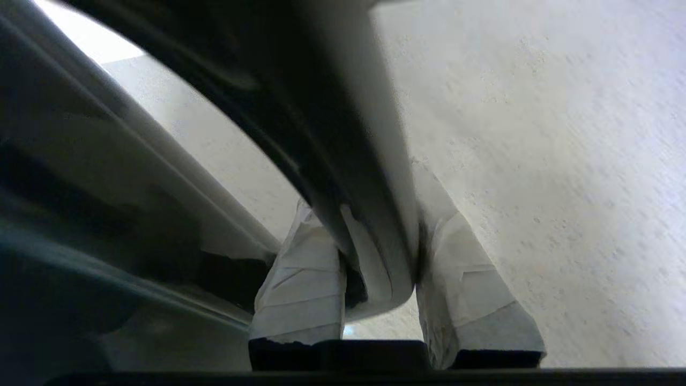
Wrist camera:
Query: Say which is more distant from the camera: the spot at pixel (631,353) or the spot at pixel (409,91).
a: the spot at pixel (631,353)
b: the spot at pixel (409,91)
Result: b
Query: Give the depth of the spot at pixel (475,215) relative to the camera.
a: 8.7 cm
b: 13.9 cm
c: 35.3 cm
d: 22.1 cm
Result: d
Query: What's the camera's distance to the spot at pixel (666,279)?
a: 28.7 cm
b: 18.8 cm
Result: b
